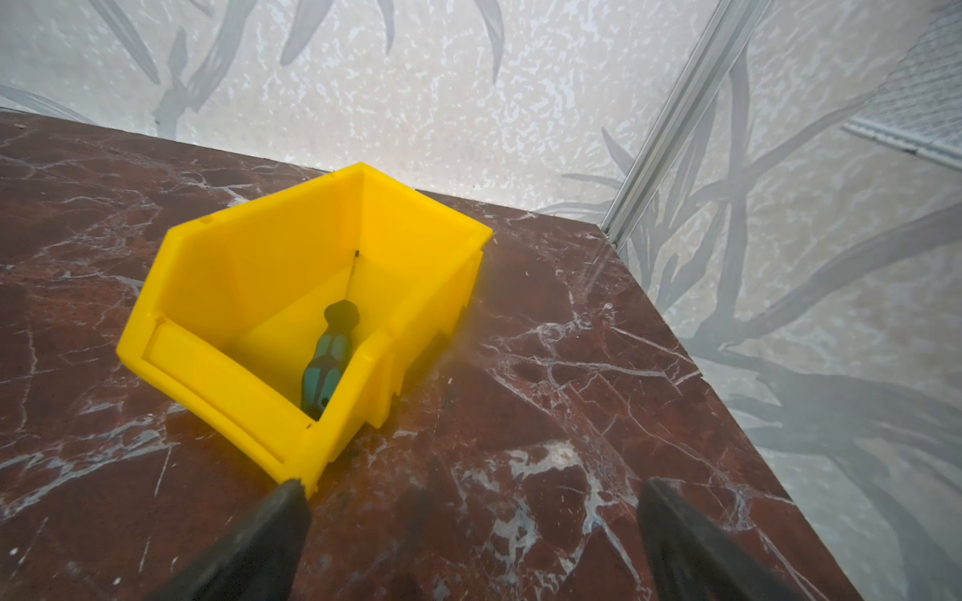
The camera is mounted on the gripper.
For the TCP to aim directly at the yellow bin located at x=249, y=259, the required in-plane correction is 14.2cm left and 1.5cm up.
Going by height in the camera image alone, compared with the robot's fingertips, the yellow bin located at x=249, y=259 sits higher.
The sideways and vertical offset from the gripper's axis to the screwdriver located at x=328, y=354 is 8.7cm left and 2.8cm down.
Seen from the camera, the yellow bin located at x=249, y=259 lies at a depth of 21.2cm.
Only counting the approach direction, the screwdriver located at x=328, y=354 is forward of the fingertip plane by 10.4cm.
